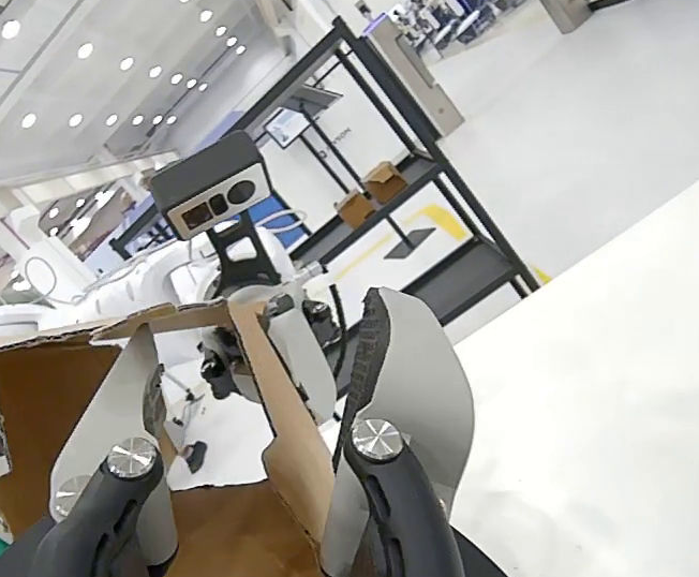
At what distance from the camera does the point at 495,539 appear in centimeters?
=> 38.1
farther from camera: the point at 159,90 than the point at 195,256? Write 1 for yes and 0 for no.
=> 1
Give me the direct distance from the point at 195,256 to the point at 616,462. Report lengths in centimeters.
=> 33.2
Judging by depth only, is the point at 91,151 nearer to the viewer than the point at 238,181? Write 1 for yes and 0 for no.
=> 0
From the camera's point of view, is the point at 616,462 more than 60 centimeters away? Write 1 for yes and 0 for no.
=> 0
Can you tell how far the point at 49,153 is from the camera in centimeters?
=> 530.1
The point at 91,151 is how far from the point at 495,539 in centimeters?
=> 620.7
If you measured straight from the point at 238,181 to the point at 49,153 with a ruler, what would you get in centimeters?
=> 611.6
